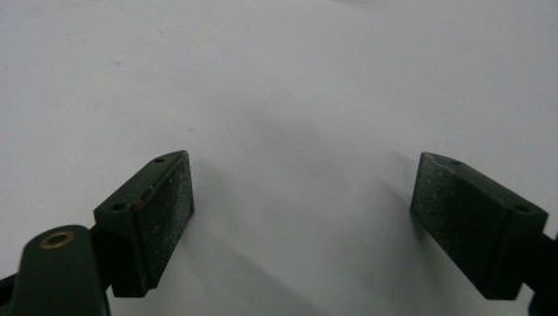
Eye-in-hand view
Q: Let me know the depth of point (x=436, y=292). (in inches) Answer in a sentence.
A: The depth of point (x=436, y=292) is 3.6 inches.
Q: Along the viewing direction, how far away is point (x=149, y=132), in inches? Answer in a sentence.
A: The depth of point (x=149, y=132) is 4.6 inches.
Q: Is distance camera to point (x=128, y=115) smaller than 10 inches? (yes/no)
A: yes
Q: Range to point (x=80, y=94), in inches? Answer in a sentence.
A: The camera is separated from point (x=80, y=94) by 4.9 inches.
